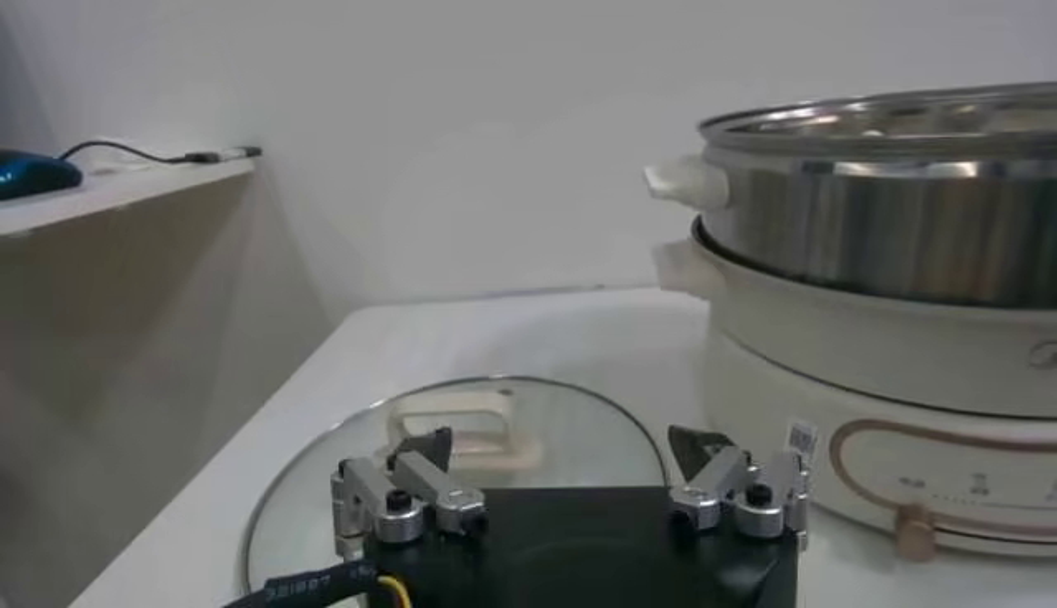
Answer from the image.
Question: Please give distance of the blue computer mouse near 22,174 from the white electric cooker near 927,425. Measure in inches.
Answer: It comes to 26.5 inches.

